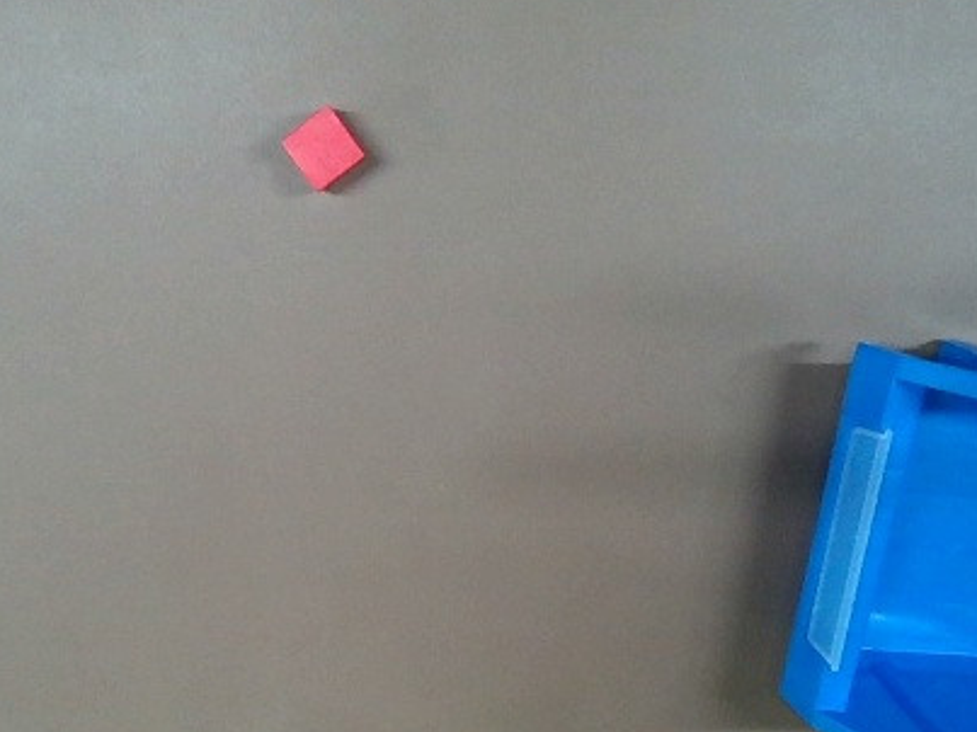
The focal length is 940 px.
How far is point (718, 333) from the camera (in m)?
0.589
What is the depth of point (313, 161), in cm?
54.0
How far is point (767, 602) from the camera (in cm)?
64.0
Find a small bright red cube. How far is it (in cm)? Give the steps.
Pixel: (323, 151)
Opposite edges: (305, 123), (343, 176)
Span in pixels = √((343 − 305)² + (176 − 123)²) = 65 px
Real span ≈ 3.6 cm
Depth = focal length × real span ÷ span in pixels = 940 × 3.6 ÷ 65 = 52.1 cm
